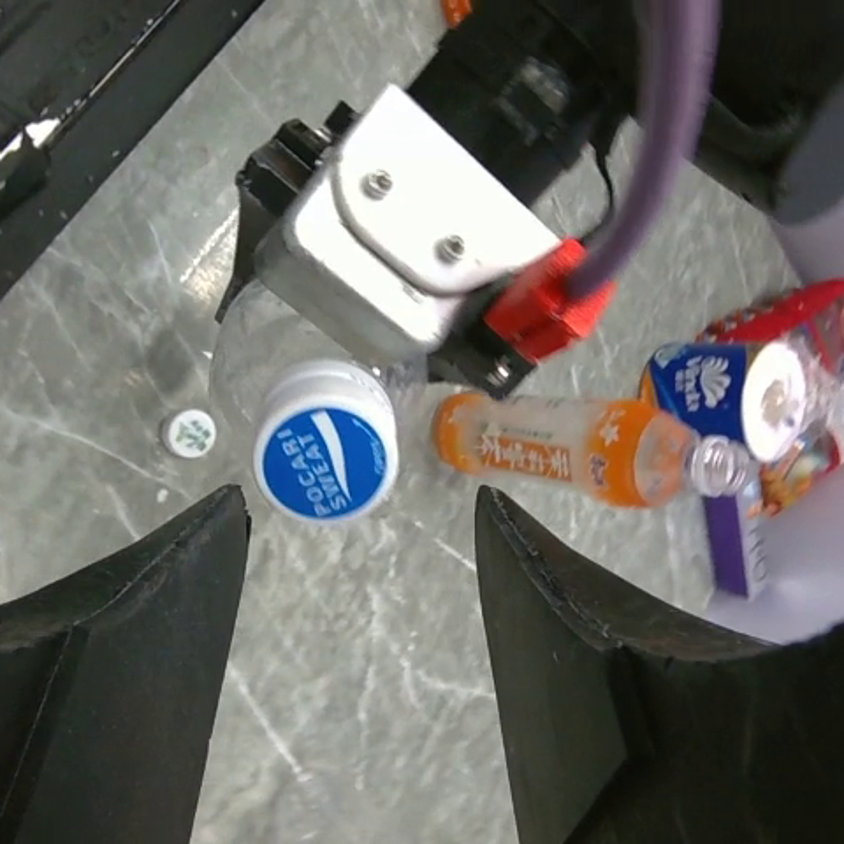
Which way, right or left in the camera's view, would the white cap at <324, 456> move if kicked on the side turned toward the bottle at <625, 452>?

left

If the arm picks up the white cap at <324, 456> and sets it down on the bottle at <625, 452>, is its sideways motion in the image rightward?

yes

